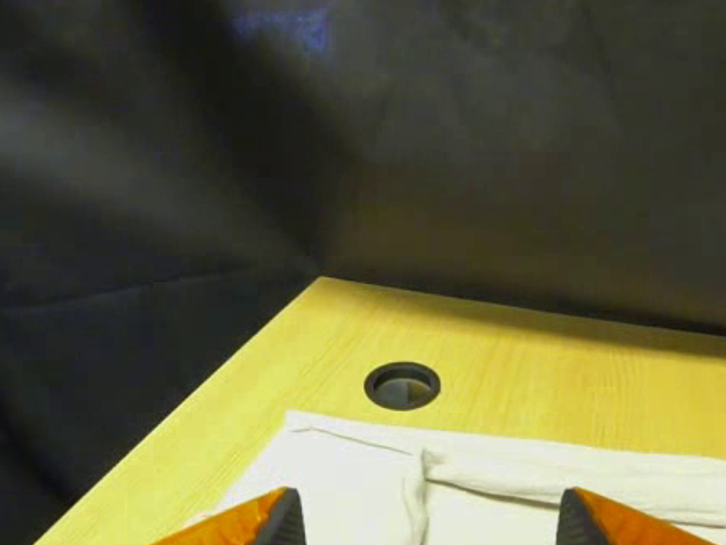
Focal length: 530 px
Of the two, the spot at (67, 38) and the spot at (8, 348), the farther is the spot at (8, 348).
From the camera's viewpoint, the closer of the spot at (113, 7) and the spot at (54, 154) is the spot at (113, 7).
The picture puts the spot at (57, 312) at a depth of 376 millimeters.
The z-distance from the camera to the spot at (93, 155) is 337 millimeters.
